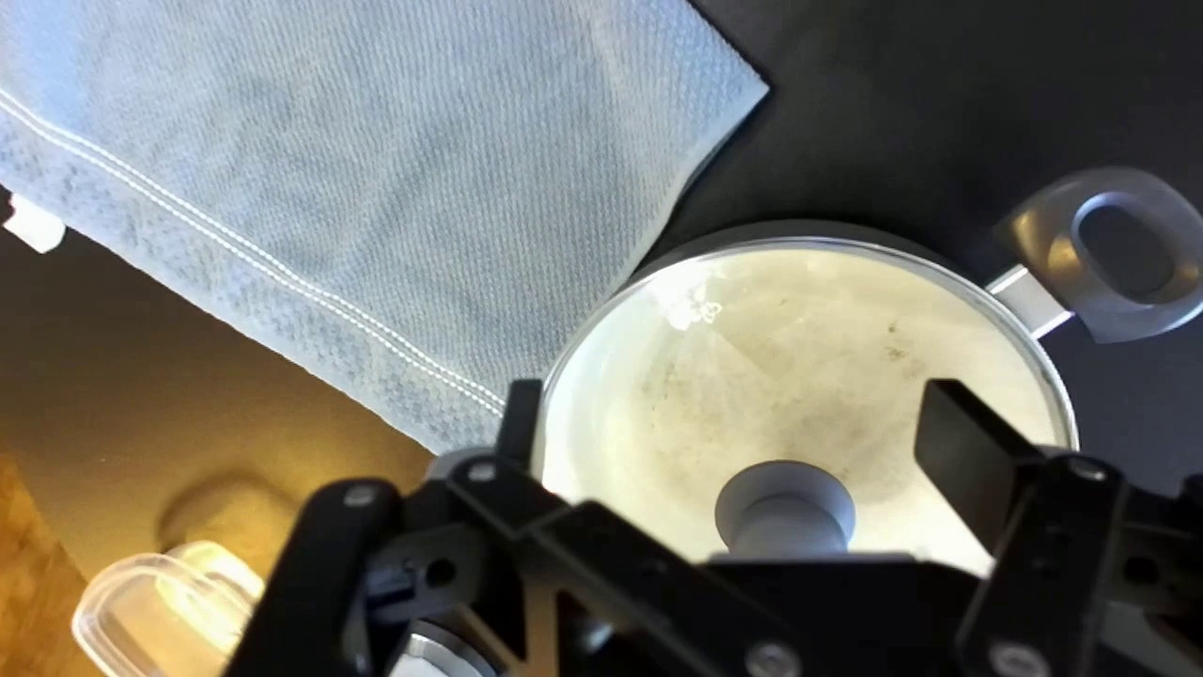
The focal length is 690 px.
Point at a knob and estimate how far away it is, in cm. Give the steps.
Location: (789, 508)
Endpoints: (715, 509), (854, 509)
Size in pixels = 854 - 715 = 139 px
True size ≈ 6.4 cm
Distance = focal length · true size / size in pixels = 690 · 6.4 / 139 = 31.8 cm
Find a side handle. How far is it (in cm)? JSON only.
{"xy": [1127, 253], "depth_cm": 28.7}
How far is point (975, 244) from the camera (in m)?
0.357
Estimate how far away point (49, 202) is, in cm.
46.1
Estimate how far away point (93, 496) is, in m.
0.583
